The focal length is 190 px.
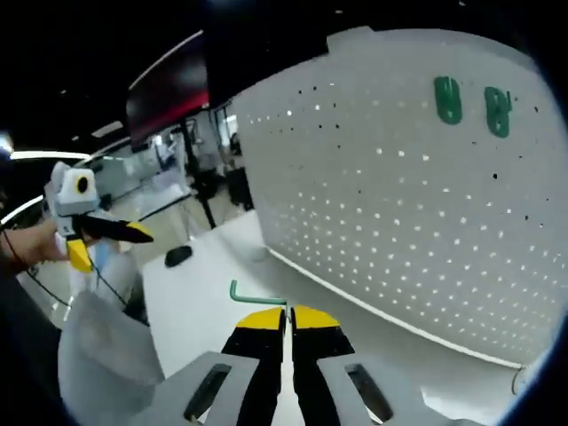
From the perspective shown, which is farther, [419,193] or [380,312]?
[380,312]

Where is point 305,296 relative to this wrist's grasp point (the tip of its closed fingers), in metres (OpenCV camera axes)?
(0.023, 0.091, 0.207)

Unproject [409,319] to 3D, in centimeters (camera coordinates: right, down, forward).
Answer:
(19.0, 15.6, 21.7)

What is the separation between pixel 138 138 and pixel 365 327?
1109 mm

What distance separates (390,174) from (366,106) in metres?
0.077

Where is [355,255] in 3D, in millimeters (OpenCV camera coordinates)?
(100, 52, 261)

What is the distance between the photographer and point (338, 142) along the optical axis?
205 mm

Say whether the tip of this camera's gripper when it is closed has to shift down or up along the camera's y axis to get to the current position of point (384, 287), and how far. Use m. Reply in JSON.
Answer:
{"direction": "down", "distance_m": 0.045}

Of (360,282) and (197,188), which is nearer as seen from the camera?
(360,282)

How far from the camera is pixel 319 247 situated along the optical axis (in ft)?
1.042

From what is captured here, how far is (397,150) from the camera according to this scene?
15.6 cm

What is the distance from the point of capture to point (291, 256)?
1.331 ft

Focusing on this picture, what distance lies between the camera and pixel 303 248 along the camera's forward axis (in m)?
0.359

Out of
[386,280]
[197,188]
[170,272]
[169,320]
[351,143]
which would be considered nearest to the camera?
[351,143]

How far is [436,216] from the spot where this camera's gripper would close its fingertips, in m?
0.154

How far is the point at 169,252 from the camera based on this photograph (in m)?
0.467

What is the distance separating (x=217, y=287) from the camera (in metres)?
0.381

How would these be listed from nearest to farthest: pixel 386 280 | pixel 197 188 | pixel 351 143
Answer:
pixel 351 143 < pixel 386 280 < pixel 197 188

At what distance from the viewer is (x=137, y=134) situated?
631mm

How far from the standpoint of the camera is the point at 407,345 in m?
0.196

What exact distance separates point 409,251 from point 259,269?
326mm

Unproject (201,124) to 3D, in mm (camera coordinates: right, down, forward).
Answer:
(-2265, -2517, 4153)

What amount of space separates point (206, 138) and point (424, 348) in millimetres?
5259

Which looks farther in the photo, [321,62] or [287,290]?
[287,290]

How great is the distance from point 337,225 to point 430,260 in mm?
140

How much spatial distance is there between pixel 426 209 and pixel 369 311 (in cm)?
20.9

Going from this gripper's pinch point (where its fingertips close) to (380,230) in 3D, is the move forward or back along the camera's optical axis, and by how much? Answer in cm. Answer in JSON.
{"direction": "forward", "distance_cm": 8.4}
